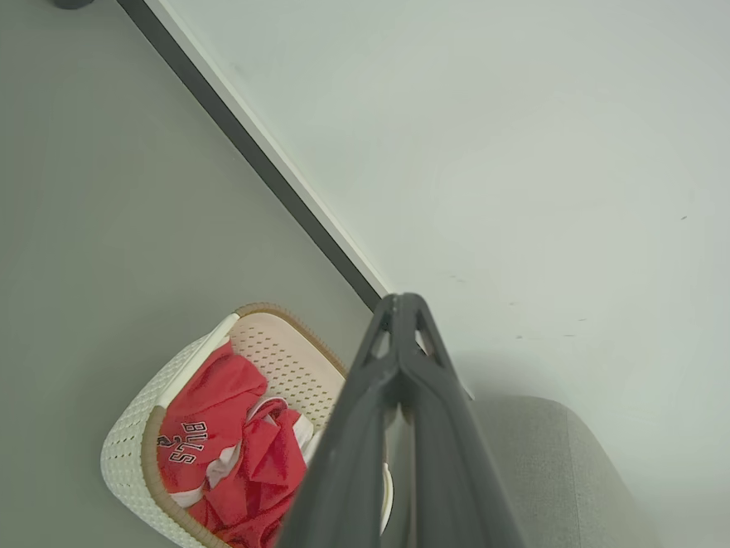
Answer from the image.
> Does the spot at pixel (697, 130) or the basket at (128, 448) sit farther from the camera?
spot at pixel (697, 130)
> The spot at pixel (724, 97) or the spot at pixel (577, 440): which one is farther away from the camera?
spot at pixel (577, 440)
> How far off is the basket at (128, 448) from the spot at pixel (724, 97), in metres? No need to be exact.
0.79
> How far is the spot at pixel (624, 210) from me, looking through this camera, in metres? No need to be exact.
0.60
